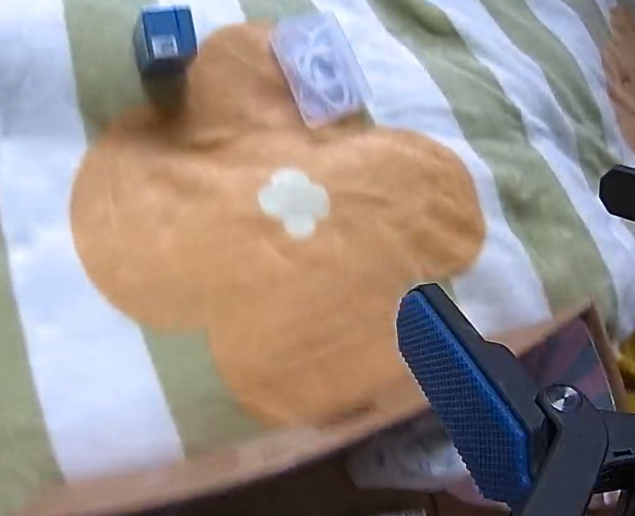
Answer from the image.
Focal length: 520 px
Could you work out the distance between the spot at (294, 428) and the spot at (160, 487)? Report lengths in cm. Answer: 10.4 cm
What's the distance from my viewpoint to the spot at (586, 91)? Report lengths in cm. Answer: 48.3 cm
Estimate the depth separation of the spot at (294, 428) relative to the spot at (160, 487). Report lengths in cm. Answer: 9.1 cm
